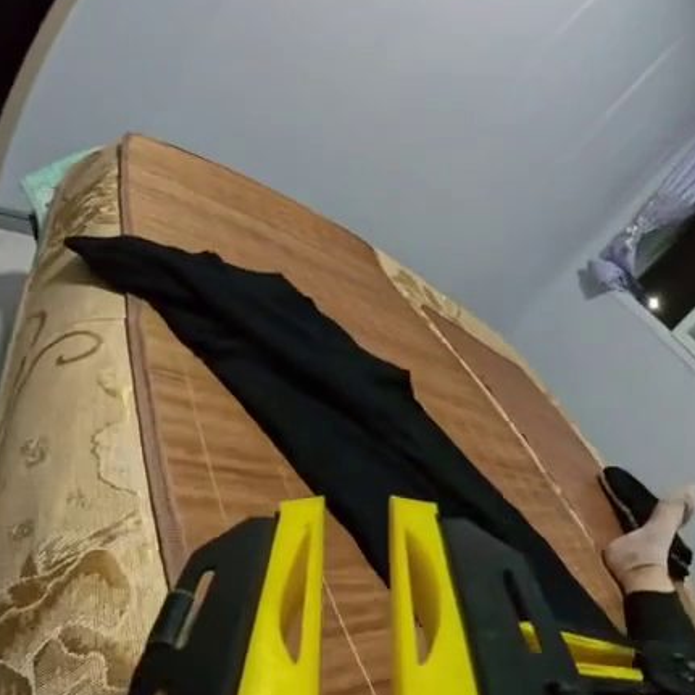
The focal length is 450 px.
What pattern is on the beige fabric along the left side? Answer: It has a swirling floral pattern in tan and brown tones.
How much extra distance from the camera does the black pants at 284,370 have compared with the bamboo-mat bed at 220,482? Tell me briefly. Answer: About 0.20 meters.
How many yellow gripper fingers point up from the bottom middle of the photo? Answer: Two yellow fingers
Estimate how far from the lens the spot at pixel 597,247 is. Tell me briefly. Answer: Roughly 3.07 meters from the viewpoint.
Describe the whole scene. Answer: A black garment lies stretched out diagonally over a brown mat on a bed or similar padded surface, in a room with pale walls. A gripper with yellow and black fingers is in the foreground, and a person's hand reaches in at the right next to another gripper. A window with a light-coloured curtain is at the upper right.
